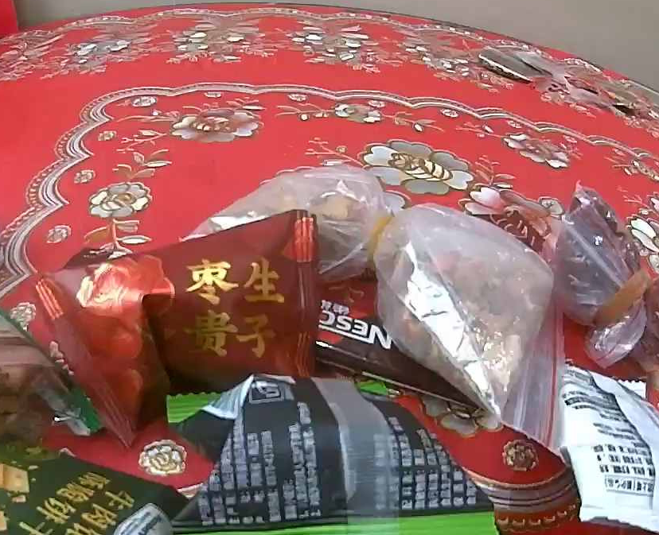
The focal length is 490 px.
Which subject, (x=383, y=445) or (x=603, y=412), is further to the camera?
(x=603, y=412)

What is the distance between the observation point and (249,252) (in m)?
0.120

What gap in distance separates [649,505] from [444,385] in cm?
6.8

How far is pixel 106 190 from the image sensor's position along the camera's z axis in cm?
19.9

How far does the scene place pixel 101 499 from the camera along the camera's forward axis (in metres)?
0.078

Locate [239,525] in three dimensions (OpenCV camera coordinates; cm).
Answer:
(-1.5, 4.6, 7.8)

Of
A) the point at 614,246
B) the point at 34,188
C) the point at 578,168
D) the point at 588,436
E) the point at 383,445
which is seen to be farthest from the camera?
the point at 578,168

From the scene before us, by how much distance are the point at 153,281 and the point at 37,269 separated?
0.290 feet

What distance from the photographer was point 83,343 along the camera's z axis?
3.88 inches

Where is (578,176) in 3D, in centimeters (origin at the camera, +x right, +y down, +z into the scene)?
(15.7, -6.3, 27.7)

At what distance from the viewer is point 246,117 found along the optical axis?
0.265m

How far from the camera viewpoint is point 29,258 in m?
0.162

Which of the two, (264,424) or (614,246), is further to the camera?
(614,246)

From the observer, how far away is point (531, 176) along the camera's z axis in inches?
10.28

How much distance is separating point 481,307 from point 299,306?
0.152 ft

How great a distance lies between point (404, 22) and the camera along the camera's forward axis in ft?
1.715

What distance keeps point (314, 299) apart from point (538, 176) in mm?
192

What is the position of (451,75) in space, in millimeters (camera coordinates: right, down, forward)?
(106, -163, 381)

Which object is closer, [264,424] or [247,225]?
[264,424]

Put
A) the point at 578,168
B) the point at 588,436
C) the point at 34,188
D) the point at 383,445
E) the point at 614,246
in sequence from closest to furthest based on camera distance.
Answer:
the point at 383,445 → the point at 588,436 → the point at 614,246 → the point at 34,188 → the point at 578,168

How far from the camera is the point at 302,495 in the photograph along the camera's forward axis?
0.081m

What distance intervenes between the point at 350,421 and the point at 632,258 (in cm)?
12.3

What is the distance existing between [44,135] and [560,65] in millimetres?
535
